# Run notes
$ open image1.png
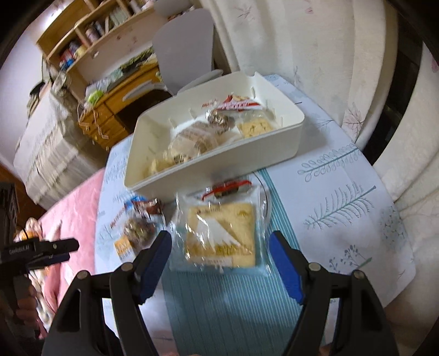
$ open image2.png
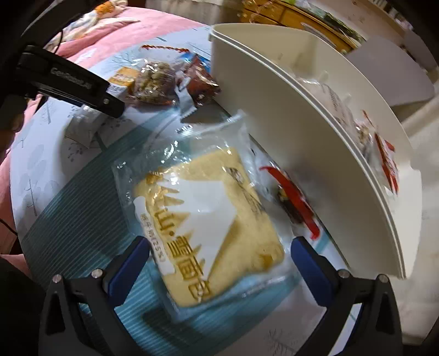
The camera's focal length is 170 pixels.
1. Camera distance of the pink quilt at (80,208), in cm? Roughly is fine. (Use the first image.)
It's 63 cm away.
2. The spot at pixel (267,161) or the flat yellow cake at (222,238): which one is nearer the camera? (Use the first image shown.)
The flat yellow cake at (222,238) sits closer.
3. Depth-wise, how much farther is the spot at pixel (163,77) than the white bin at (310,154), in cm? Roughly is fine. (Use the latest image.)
It's 3 cm farther away.
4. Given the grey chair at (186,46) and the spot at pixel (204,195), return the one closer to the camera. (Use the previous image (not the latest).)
The spot at pixel (204,195) is closest.
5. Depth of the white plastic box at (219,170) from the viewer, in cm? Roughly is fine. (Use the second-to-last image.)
26 cm, roughly.
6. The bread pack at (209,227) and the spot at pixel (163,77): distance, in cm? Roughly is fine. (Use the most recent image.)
Looks like 16 cm.
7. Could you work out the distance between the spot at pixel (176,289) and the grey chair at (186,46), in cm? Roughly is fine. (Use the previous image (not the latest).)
It's about 94 cm.
